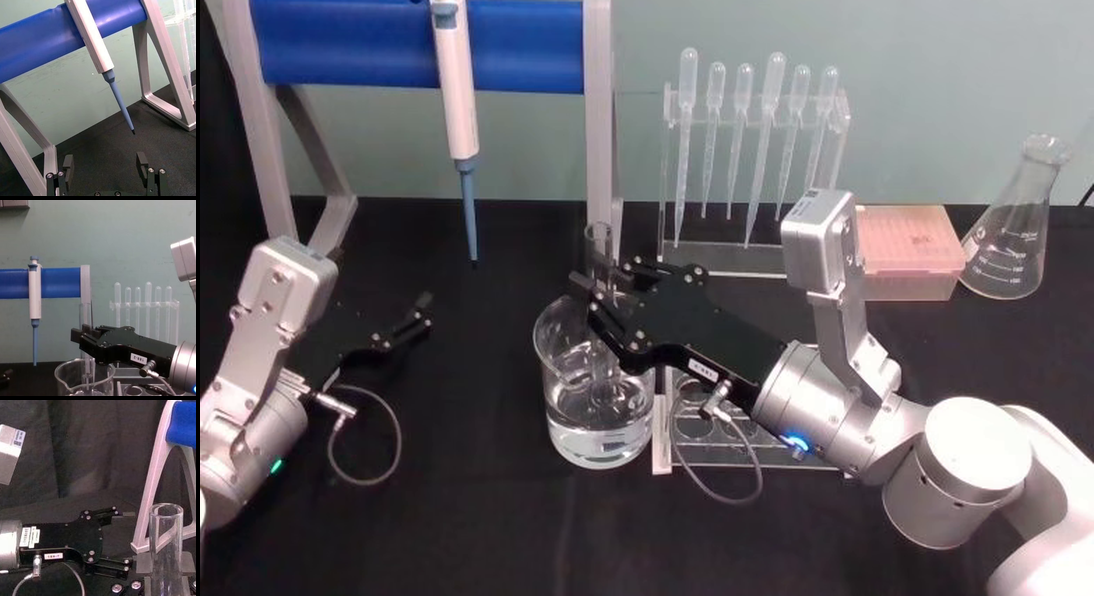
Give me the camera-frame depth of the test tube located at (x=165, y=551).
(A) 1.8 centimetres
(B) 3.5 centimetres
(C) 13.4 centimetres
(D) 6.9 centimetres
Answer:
(C)
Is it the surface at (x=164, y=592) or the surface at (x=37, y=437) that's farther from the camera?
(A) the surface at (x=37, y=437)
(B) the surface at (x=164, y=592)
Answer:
(A)
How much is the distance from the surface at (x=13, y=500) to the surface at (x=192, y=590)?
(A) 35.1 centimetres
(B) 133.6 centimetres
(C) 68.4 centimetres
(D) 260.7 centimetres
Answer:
(C)
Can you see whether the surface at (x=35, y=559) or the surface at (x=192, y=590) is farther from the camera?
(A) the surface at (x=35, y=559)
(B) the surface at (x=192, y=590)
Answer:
(A)
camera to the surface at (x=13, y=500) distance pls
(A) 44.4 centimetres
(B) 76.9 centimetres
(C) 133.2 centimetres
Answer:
(B)
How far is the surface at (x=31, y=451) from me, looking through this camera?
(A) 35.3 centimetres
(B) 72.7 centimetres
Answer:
(B)
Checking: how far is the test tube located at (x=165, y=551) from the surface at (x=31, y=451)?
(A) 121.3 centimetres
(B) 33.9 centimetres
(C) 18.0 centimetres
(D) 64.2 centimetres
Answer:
(D)
